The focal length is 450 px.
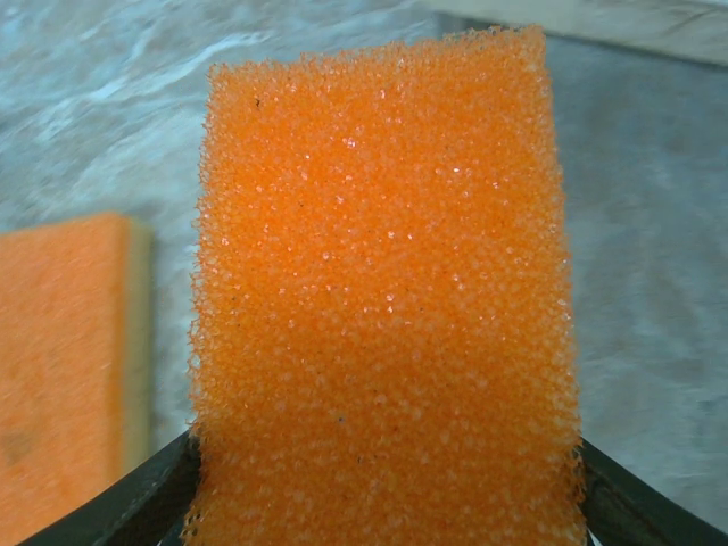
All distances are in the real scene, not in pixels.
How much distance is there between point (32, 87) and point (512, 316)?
10.14 inches

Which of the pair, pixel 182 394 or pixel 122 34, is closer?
pixel 182 394

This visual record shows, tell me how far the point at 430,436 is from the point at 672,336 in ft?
0.39

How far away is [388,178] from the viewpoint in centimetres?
8.2

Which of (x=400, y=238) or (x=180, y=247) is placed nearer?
(x=400, y=238)

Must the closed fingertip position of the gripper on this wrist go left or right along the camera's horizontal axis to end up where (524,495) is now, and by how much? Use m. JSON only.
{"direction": "right", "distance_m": 0.023}

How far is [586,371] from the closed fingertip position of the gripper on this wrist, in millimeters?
89

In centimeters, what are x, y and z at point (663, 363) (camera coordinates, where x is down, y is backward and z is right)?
(3.0, -14.5, 9.8)

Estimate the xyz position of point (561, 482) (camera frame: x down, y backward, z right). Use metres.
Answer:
(0.035, -0.075, 0.033)

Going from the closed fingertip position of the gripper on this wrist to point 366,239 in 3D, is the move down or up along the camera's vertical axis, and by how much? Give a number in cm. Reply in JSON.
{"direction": "up", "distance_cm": 4.1}

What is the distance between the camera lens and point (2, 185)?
203 millimetres

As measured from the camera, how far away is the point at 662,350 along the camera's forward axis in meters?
0.15

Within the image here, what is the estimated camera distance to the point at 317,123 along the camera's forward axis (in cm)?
8.5

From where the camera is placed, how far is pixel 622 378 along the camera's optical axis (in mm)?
146

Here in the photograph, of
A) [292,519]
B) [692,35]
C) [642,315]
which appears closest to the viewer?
[292,519]

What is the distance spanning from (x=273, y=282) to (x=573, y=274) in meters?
0.12

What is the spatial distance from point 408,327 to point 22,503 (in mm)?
147

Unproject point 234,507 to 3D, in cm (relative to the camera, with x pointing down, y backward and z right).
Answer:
(3.9, -7.3, -2.2)

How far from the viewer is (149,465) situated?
6.9 centimetres

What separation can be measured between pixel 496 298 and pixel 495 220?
0.01m

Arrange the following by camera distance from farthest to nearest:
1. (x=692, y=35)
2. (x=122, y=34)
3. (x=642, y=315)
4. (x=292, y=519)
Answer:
(x=122, y=34) > (x=692, y=35) > (x=642, y=315) > (x=292, y=519)

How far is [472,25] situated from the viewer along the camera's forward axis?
0.632ft

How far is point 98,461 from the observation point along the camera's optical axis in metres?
0.14

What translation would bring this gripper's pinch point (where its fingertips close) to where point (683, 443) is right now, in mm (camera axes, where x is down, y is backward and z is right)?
(19, -43, 97)

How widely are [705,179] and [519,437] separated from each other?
146mm

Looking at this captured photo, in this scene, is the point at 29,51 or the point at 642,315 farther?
the point at 29,51

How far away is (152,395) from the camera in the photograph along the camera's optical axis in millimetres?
165
